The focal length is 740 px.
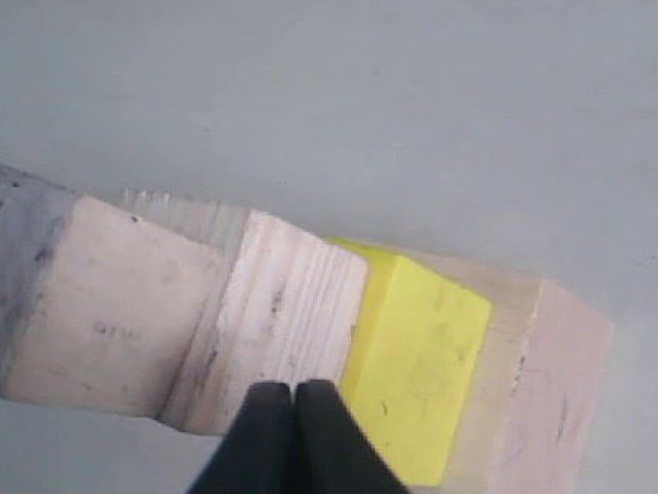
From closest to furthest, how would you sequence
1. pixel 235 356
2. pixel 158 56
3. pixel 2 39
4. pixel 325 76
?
pixel 235 356 < pixel 325 76 < pixel 158 56 < pixel 2 39

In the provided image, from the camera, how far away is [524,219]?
32.2cm

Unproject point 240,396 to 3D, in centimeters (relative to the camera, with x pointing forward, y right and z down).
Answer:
(16.3, -2.0, 3.3)

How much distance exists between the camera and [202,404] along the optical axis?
155 mm

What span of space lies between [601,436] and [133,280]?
0.683ft

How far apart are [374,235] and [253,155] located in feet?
0.332

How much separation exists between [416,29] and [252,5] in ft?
0.417

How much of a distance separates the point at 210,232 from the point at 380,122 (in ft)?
0.753

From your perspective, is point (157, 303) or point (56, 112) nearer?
point (157, 303)

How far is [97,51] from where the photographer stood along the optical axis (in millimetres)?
549

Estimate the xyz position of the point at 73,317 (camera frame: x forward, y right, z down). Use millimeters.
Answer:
(132, -46, 13)

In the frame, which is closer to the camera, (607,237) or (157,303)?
(157,303)

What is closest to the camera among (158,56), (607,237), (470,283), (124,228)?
(124,228)

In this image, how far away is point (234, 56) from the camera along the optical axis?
1.498 feet

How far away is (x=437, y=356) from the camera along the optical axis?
0.706ft

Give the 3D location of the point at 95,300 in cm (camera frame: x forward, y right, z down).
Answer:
(13.5, -4.3, 1.0)

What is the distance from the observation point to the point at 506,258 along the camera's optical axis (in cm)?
32.2

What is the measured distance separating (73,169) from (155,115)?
0.087 meters

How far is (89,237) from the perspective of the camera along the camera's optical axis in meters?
0.132

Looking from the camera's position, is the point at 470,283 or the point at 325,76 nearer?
the point at 470,283

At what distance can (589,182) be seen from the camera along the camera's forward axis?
1.017 ft

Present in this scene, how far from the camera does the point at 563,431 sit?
0.871 ft

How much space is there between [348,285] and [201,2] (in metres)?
0.358
